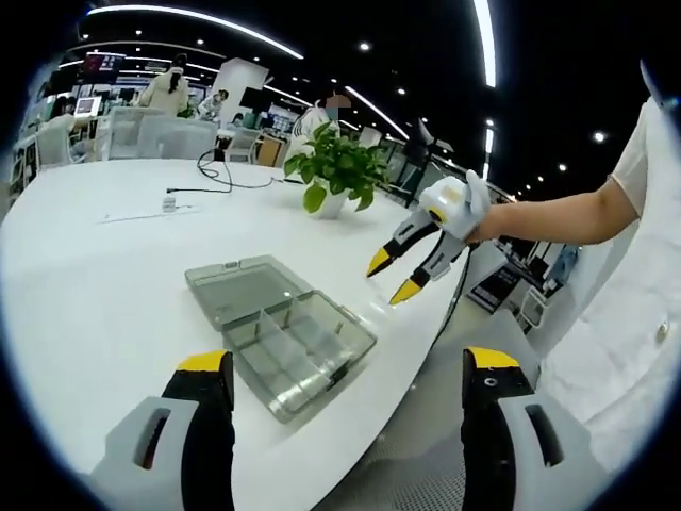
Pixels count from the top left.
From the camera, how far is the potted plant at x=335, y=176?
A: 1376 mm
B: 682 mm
B
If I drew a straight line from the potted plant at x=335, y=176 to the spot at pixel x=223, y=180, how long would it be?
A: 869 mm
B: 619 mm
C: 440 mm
C
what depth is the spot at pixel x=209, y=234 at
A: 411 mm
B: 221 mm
A
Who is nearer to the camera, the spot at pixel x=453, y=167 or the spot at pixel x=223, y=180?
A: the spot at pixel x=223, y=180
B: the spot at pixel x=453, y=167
A
